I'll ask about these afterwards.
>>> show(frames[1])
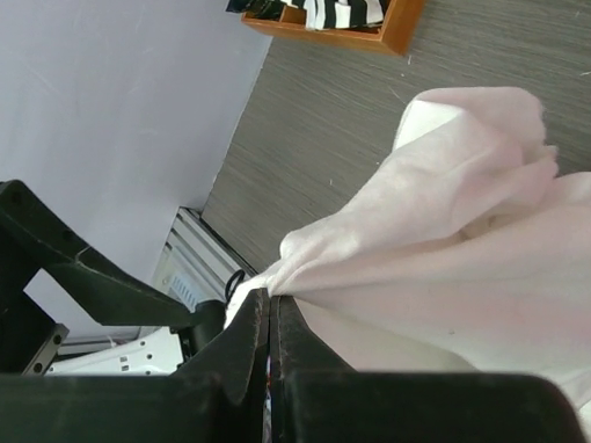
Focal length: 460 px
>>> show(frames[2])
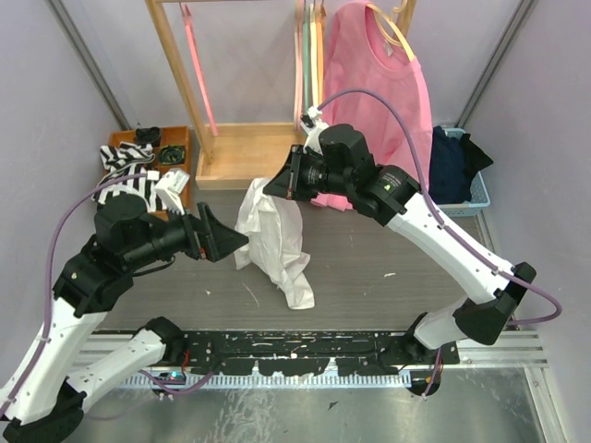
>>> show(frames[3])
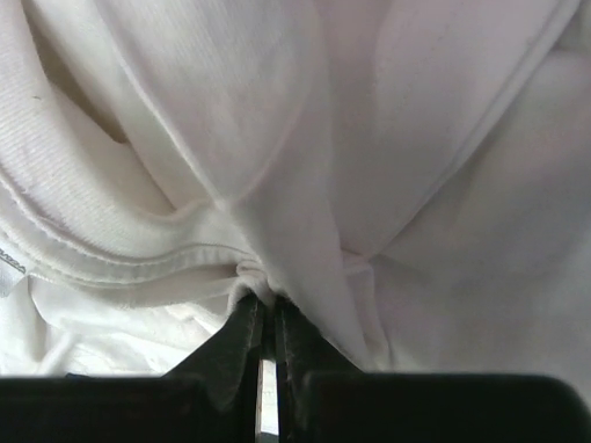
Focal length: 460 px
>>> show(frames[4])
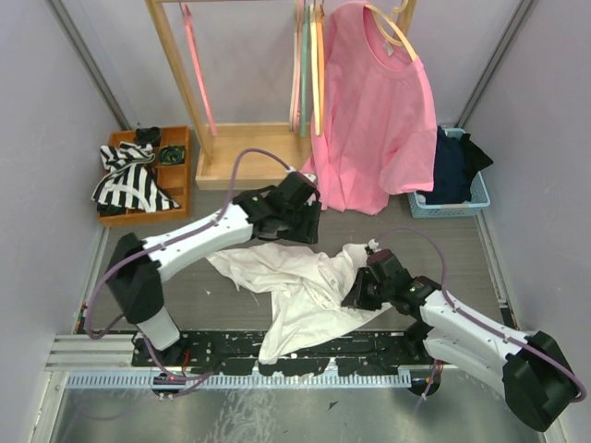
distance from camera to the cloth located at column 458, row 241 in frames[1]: 16.4 cm
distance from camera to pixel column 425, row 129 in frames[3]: 9.4 cm
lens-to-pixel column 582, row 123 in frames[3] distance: 8.5 cm
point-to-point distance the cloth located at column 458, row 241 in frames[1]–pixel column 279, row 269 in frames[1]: 6.7 cm
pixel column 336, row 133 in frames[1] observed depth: 58.6 cm
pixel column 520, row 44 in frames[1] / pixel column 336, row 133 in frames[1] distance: 22.1 cm
